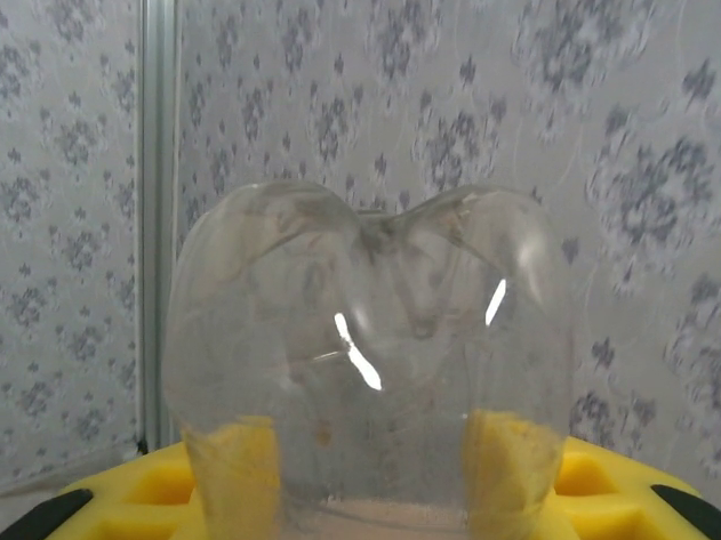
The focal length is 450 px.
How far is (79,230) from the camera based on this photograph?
53.9cm

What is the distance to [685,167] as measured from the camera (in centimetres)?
19.5

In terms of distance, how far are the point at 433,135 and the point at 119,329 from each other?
529 millimetres

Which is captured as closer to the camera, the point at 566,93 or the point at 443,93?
the point at 566,93

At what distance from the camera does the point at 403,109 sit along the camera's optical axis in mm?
299

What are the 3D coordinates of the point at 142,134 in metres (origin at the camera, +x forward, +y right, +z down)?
(0.543, -0.266, -0.166)

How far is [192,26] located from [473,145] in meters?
0.381

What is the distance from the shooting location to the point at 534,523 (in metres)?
0.055

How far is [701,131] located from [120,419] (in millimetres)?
741

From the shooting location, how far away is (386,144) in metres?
0.312

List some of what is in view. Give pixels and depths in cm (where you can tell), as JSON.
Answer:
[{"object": "clear plastic bottle", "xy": [368, 338]}, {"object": "patterned wall", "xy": [637, 133], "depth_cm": 20.7}]

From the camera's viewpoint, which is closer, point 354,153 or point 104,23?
point 354,153

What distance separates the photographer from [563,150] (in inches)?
9.06

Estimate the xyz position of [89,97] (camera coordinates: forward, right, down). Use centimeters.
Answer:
(50.2, -30.6, -19.5)

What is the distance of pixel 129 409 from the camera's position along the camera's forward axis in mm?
662

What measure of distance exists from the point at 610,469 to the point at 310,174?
0.337 m

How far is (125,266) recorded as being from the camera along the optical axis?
59.0 cm

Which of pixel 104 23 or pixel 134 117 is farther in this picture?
pixel 134 117
